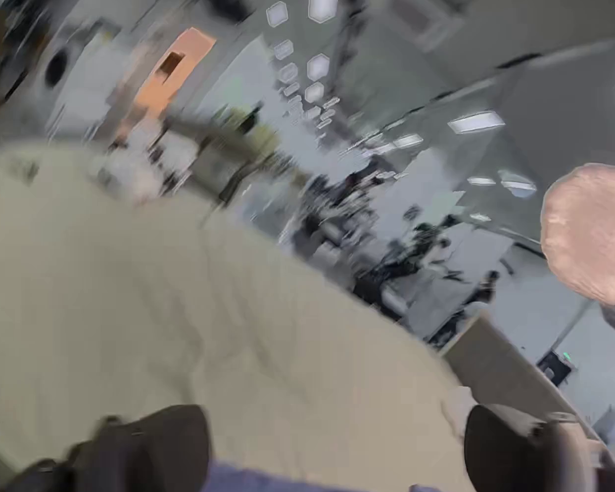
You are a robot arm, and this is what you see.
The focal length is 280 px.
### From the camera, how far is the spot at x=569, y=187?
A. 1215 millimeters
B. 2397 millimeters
A

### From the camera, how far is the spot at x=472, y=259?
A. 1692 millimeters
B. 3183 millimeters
B

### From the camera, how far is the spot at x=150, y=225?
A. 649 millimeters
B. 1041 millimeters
A

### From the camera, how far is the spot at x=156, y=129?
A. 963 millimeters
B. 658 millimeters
A

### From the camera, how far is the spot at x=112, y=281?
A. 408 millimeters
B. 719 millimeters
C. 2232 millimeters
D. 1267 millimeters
A

